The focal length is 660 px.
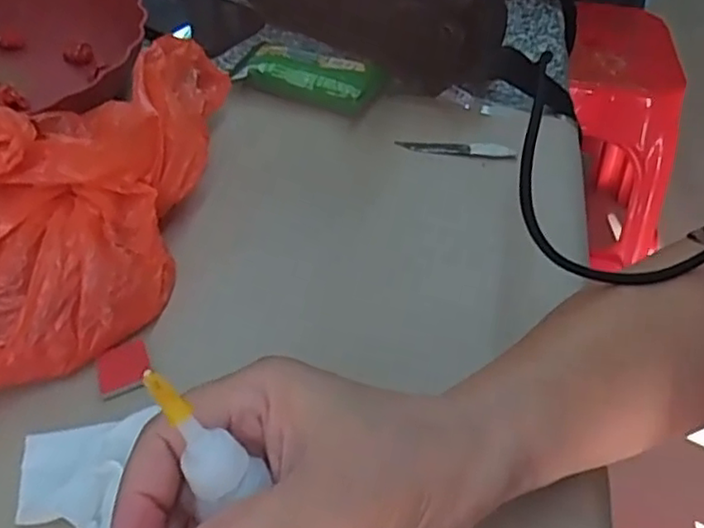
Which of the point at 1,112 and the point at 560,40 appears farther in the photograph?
the point at 560,40

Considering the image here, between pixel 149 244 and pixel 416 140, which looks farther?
pixel 416 140

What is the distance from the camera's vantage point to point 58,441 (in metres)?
0.307

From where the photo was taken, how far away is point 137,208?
35.9 cm

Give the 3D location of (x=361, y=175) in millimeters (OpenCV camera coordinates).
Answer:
(8, -60, 434)

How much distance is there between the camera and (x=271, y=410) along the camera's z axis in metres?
0.216

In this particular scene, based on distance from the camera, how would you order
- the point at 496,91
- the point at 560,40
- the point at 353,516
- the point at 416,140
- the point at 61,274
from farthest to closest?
the point at 560,40 → the point at 496,91 → the point at 416,140 → the point at 61,274 → the point at 353,516

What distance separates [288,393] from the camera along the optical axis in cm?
22.0

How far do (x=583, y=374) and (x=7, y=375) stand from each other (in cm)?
24.8

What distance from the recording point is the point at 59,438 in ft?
1.012

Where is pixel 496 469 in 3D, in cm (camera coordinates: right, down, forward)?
(4.8, 6.6, 22.3)

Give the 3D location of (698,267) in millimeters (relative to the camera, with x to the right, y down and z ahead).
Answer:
(163, 1, 299)

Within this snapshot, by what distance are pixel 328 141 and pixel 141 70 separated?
135 millimetres

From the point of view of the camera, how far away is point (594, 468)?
0.283 meters

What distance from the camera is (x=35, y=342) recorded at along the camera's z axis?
31.5cm

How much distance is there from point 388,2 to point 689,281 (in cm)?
35.5

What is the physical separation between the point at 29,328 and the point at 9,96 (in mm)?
233

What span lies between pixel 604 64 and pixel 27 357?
3.134 feet

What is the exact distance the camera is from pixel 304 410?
0.709ft

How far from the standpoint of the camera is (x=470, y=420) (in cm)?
23.6

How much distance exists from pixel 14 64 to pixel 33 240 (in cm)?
26.2

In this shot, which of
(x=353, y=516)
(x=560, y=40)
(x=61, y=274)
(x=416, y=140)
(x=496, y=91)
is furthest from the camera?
(x=560, y=40)
